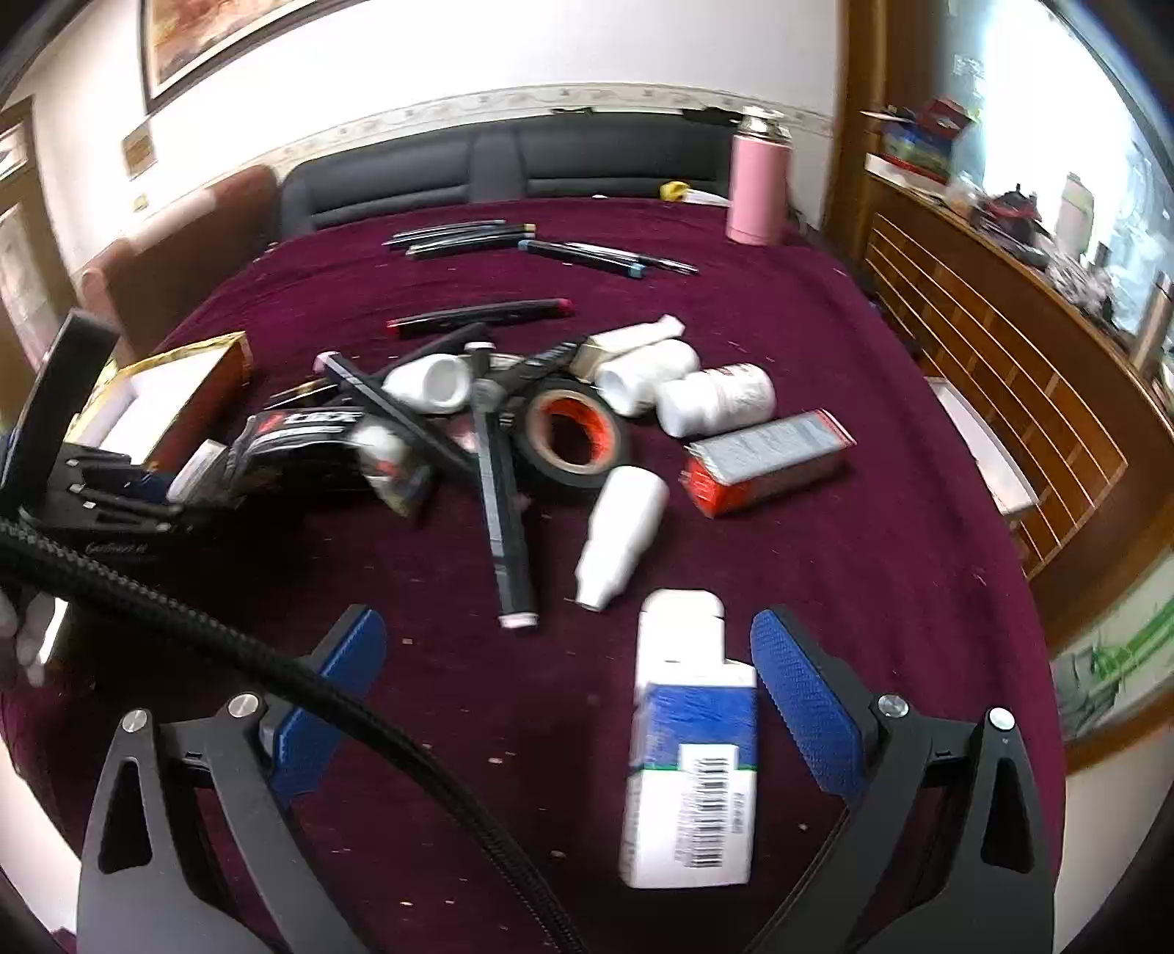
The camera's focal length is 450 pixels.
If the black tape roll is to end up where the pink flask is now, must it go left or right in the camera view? Right
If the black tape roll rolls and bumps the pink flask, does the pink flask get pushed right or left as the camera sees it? Right
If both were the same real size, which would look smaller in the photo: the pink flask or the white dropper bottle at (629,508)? The pink flask
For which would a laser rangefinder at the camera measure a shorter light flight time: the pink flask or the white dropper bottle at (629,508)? The white dropper bottle
